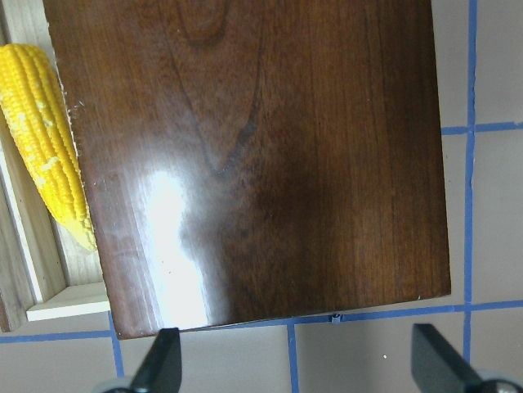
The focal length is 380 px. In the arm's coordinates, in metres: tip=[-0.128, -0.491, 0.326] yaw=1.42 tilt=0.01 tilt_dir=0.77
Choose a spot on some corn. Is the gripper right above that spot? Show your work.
Corn: at (31, 101)
Going straight down, the gripper lands at: (280, 257)
Gap right in the image ~ -0.195 m
Gap up in the image ~ 0.121 m
Image right, in the arm's axes = (cos(yaw), sin(yaw)) = (cos(1.42), sin(1.42)) = (0.150, 0.989)
Image up, in the arm's axes = (-sin(yaw), cos(yaw)) = (-0.989, 0.150)
Move = gap right * image right + gap up * image up = -0.195 * (0.150, 0.989) + 0.121 * (-0.989, 0.150) = (-0.149, -0.175) m
Goal = tip + move = (-0.128, -0.491) + (-0.149, -0.175) = (-0.277, -0.666) m
Length of the move = sqrt((-0.149)**2 + (-0.175)**2) = 0.230 m
Lined up (within 0.02 m)? 0.230 >= 0.02, so no
